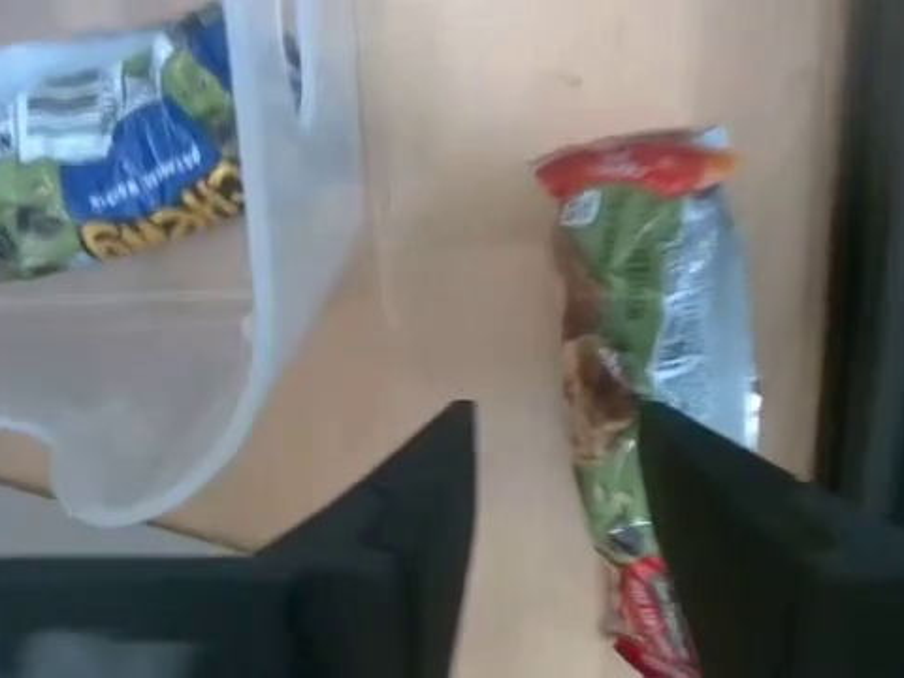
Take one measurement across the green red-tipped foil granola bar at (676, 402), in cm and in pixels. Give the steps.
Real span ≈ 3.8 cm
Opposite edges: (568, 416), (757, 392)
Span in pixels = √((757 - 568)² + (416 - 392)²) = 191 px
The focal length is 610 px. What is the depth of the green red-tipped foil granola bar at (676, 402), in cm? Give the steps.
Depth = focal length × real span / span in pixels = 610 × 3.8 / 191 = 12.1 cm
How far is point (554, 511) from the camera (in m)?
0.142
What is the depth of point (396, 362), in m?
0.134
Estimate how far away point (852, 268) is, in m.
0.122
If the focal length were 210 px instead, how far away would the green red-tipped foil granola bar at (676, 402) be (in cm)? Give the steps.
Depth = focal length × real span / span in pixels = 210 × 3.8 / 191 = 4.2 cm
